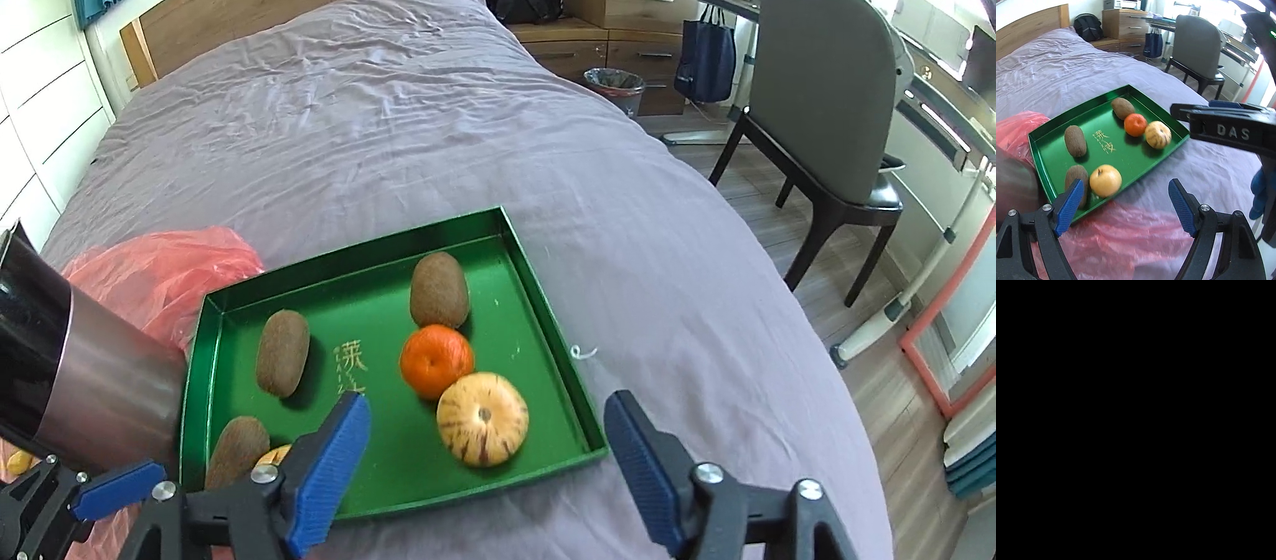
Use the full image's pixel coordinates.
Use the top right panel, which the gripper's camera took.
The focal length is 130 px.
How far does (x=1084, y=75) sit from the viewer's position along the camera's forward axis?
43.0cm

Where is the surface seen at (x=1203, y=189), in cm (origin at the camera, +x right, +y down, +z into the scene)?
(12.9, 9.2, 21.6)

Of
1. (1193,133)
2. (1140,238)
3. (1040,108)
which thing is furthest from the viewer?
(1040,108)

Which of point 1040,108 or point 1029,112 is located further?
point 1040,108

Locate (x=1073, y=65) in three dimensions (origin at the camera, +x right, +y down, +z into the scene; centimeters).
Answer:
(-28.1, -35.0, 49.2)

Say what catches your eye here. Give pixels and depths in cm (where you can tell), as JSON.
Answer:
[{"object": "plain yellow fruit", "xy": [1105, 180], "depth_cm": 18.3}, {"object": "tangerine", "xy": [1135, 125], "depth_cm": 26.1}, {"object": "green tray", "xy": [1167, 151]}, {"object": "red plastic bag", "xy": [1120, 232], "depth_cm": 15.2}]

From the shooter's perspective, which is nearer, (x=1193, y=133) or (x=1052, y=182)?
(x=1193, y=133)

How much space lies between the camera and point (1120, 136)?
28.0 centimetres

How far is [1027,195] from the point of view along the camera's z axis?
0.14 meters

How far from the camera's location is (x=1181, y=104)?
0.13 meters

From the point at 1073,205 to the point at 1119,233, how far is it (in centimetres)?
10.9

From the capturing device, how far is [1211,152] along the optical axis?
0.27m

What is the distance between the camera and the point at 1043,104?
32.0 centimetres

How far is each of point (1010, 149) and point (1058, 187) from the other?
0.15 meters

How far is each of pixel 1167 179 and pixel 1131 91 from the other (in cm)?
25.5

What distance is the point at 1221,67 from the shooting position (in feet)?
2.81

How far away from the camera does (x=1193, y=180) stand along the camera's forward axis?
0.745 ft

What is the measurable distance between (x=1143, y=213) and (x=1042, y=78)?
606 millimetres
